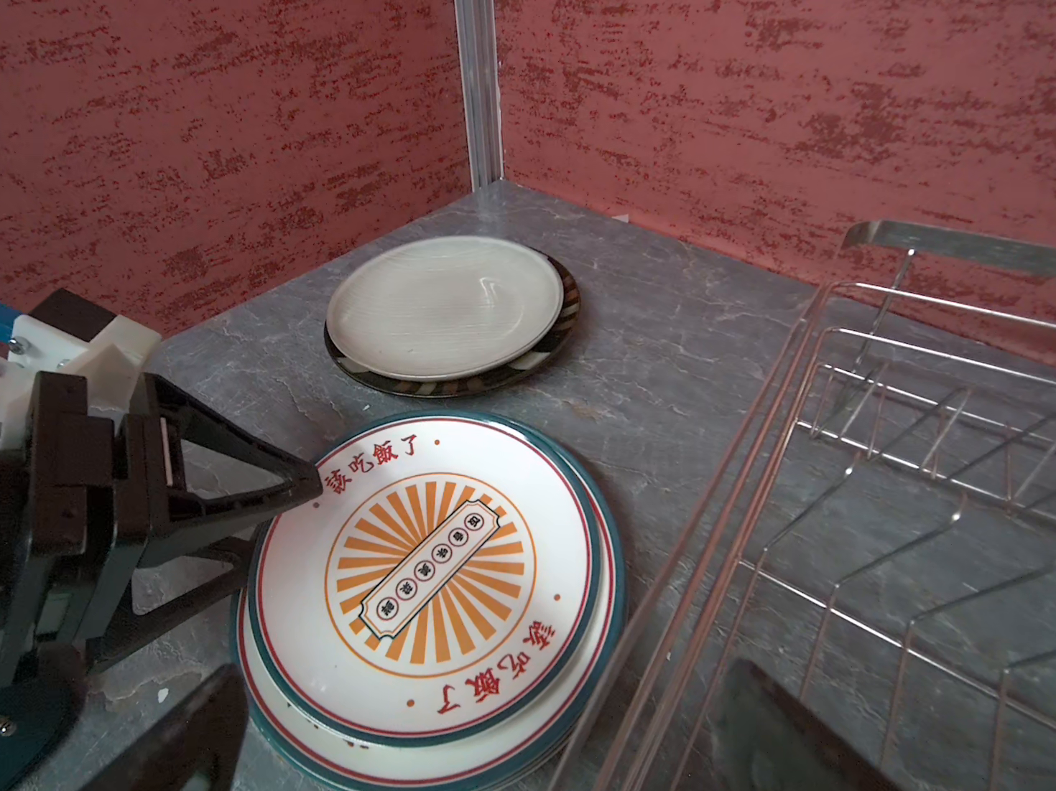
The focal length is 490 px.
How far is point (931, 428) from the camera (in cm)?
31.7
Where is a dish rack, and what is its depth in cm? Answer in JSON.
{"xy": [932, 518], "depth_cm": 27.5}
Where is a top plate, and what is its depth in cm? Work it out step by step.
Location: (448, 306)
Edges: (326, 324), (562, 293)
Span in the image = sqrt((562 - 326)^2 + (324 - 293)^2) = 238 px
Actual span ≈ 20.3 cm
Depth = focal length * actual span / span in the image = 490 * 20.3 / 238 = 41.8 cm
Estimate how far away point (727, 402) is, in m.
0.352
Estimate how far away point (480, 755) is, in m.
0.192
